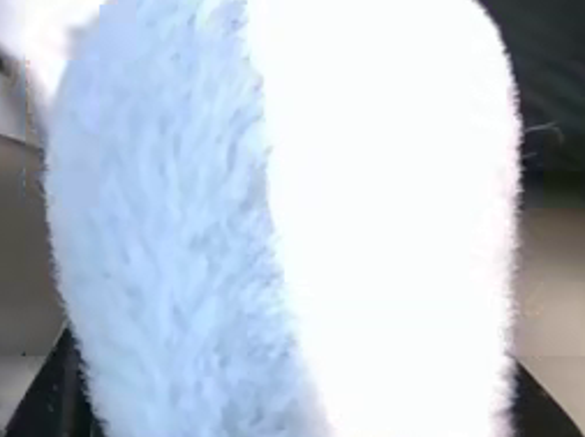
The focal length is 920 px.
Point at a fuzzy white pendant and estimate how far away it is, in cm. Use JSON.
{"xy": [301, 290], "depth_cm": 6.0}
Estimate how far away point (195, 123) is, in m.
0.063
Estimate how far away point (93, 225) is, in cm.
6.8
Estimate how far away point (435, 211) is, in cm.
6.3
